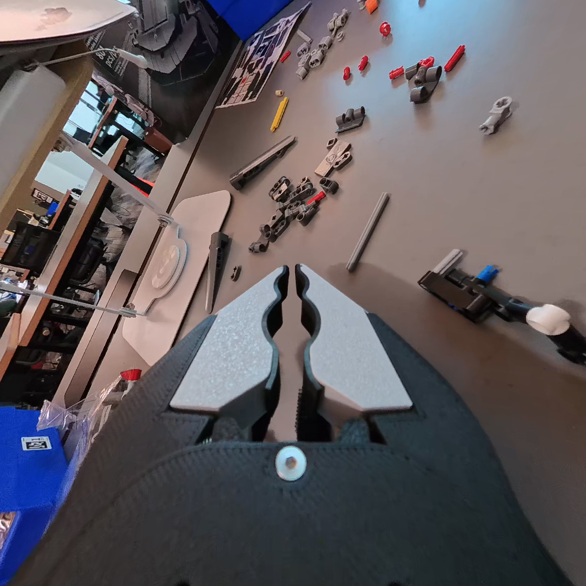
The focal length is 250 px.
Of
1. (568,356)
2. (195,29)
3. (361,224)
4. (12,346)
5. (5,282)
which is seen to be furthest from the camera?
(5,282)

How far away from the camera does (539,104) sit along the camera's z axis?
4.89 inches

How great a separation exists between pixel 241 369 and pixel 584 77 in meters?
0.20

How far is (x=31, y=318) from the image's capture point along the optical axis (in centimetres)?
126.1

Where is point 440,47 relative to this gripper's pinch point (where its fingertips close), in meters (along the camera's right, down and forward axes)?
(0.105, -0.160, 0.024)

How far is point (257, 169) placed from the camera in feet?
0.90

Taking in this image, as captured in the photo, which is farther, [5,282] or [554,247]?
[5,282]

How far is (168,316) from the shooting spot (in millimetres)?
291

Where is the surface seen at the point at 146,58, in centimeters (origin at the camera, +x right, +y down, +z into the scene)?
(-25.4, -40.7, 42.7)

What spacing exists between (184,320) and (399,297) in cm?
22.7

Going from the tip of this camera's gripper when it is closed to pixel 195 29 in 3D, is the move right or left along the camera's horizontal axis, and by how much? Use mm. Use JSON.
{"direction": "left", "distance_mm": 181}

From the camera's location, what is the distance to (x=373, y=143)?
0.19 m

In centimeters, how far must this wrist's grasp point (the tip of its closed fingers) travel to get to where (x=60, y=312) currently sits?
408.9

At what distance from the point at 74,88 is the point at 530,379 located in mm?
378

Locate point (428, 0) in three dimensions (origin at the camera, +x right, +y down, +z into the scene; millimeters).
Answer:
(110, -236, 199)

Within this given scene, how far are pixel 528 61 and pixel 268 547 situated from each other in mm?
234

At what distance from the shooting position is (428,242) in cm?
13.6

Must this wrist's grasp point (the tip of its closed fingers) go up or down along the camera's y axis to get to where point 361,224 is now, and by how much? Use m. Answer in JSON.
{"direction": "up", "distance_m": 0.032}

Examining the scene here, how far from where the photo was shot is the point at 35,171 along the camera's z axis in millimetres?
206

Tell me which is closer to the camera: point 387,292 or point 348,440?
point 348,440

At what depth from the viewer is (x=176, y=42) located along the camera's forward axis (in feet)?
1.46

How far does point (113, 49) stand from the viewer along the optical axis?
39.7 cm

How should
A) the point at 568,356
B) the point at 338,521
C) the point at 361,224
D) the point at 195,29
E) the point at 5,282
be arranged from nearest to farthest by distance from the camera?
the point at 338,521 < the point at 568,356 < the point at 361,224 < the point at 195,29 < the point at 5,282

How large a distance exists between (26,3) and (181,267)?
0.844ft

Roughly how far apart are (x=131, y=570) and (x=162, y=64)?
644 millimetres

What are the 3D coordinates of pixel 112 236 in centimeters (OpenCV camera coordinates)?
(-306.9, -96.4, 418.6)
